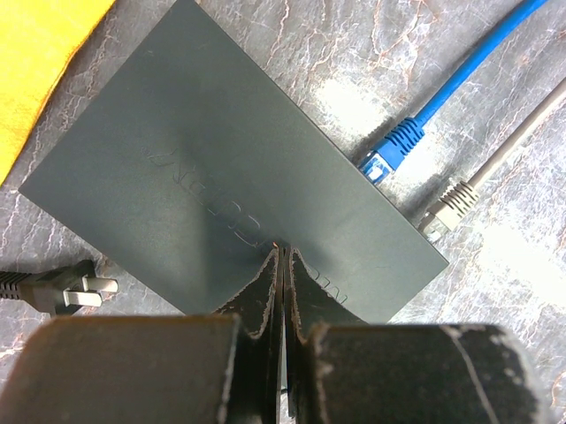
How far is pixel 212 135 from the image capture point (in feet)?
0.444

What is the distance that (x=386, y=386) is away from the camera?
3.1 centimetres

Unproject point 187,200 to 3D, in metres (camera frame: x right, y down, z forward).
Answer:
(-0.041, -0.005, 0.141)

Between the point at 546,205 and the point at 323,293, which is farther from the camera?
the point at 546,205

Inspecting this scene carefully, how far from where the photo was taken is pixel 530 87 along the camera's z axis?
0.170 metres

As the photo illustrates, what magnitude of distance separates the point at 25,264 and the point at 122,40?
11.5 centimetres

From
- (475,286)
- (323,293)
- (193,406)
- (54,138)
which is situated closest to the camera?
(193,406)

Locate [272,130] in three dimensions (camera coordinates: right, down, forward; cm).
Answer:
(-0.6, -3.3, 13.7)

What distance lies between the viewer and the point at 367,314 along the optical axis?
164 millimetres

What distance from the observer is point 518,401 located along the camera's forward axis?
0.101 ft

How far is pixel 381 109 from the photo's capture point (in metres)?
0.165

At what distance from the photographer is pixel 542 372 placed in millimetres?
218

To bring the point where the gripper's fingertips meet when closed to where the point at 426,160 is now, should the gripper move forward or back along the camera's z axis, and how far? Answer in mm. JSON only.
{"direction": "forward", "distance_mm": 25}

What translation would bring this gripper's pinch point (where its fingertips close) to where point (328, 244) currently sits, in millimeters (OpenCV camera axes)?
(19, -5, 4)

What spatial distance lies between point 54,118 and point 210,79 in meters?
0.077

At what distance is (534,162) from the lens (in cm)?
18.1

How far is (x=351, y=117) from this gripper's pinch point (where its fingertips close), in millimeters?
74

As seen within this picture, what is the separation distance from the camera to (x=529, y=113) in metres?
0.173

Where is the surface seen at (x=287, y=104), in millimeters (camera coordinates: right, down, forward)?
(0, -42, 135)

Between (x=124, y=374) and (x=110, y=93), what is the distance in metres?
0.123

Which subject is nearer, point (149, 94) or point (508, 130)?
point (149, 94)

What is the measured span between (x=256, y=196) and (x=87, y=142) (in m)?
0.068

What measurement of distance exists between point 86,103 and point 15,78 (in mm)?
27

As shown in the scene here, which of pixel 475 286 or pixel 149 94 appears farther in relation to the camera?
pixel 475 286

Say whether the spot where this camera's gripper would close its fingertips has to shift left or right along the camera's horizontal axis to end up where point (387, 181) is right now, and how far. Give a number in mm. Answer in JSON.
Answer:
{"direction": "right", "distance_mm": 52}

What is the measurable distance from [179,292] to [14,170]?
0.307ft

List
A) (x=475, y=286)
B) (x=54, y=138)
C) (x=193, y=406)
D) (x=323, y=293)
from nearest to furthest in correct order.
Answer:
(x=193, y=406) → (x=323, y=293) → (x=54, y=138) → (x=475, y=286)
